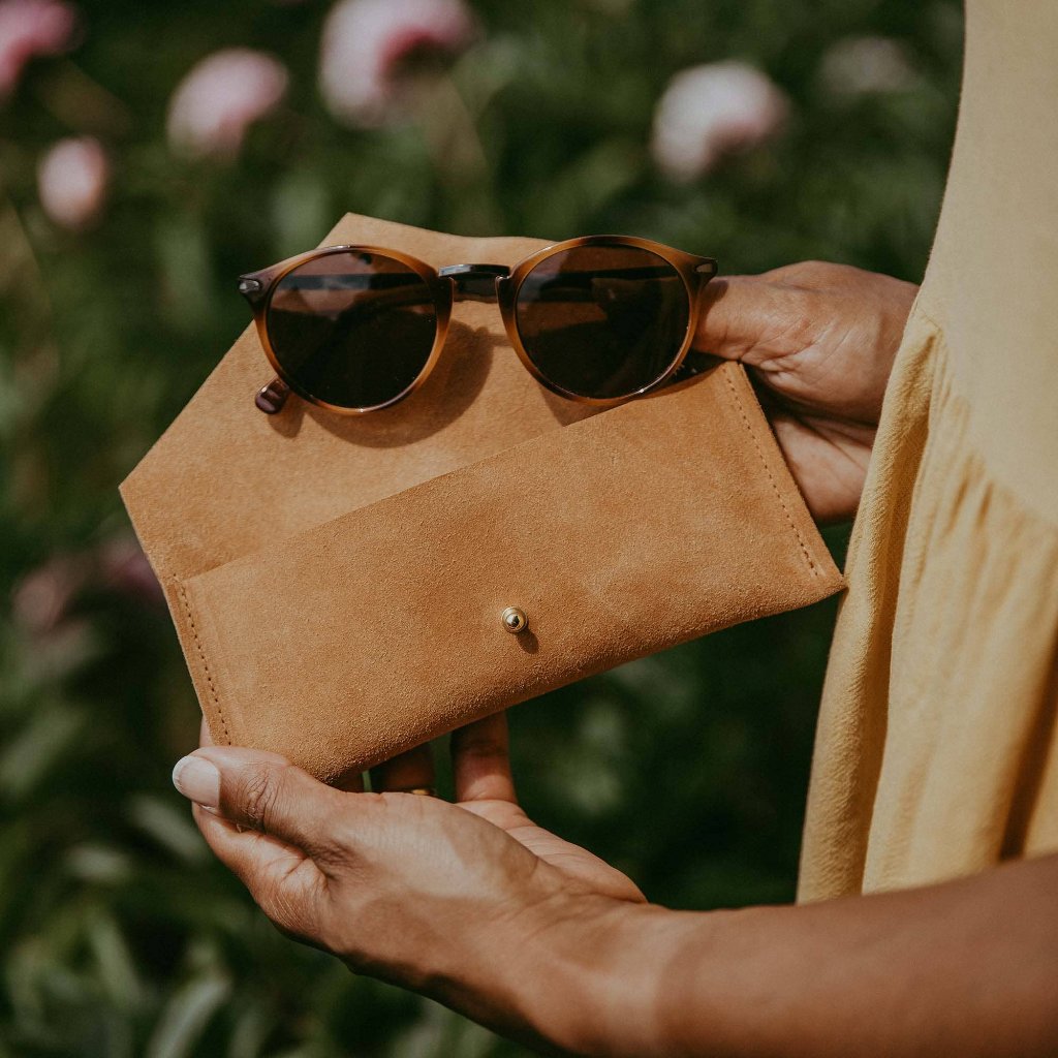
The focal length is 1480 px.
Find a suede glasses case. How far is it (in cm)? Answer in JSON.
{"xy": [455, 536], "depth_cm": 42.3}
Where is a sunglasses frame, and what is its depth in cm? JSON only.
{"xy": [476, 290], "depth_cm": 44.8}
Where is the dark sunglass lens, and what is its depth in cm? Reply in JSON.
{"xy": [602, 318], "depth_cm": 44.3}
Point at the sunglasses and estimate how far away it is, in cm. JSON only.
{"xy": [408, 315], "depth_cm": 44.3}
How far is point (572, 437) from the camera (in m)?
0.429
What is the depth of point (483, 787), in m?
0.450
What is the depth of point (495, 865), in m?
0.380
